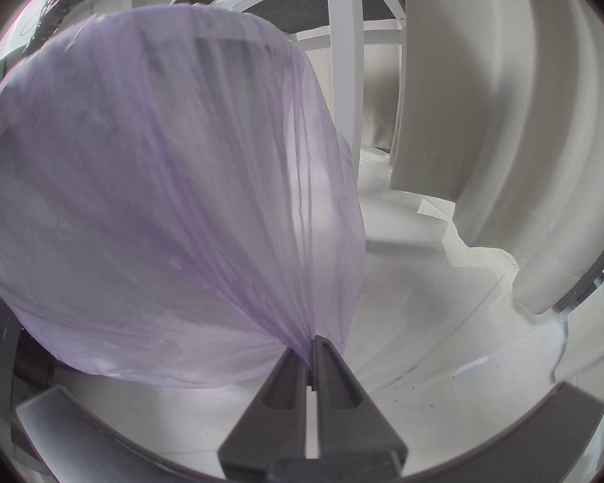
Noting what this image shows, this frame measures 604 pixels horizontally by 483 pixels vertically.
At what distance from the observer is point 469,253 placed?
25.1cm

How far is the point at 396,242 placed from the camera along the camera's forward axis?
0.951ft

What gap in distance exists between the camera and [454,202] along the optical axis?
309 millimetres

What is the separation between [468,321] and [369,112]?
0.61m

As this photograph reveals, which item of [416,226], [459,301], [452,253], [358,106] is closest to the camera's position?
[358,106]

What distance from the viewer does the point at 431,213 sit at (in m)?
0.34

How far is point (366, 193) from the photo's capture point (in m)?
0.40

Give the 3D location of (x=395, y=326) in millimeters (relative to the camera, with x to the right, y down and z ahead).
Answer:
(114, 103, 194)

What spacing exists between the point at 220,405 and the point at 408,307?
0.26 metres

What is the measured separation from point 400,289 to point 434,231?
167mm

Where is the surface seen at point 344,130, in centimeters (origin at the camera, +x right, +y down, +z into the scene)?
(4.4, -11.6, 17.1)

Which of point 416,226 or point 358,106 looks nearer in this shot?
point 358,106

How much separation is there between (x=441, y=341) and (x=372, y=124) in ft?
2.01

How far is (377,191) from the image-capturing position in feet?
1.34

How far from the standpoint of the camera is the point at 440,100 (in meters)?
0.21

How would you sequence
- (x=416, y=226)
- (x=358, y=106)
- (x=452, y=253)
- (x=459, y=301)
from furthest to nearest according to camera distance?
(x=416, y=226), (x=452, y=253), (x=459, y=301), (x=358, y=106)

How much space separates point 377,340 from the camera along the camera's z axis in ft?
0.61

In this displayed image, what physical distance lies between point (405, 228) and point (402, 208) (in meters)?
0.07

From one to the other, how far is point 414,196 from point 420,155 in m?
0.12

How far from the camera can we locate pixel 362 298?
227 mm

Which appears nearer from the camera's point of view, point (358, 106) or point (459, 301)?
point (358, 106)

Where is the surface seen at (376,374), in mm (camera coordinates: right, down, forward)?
(79, 143, 160)

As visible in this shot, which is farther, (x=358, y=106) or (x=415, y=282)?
(x=415, y=282)
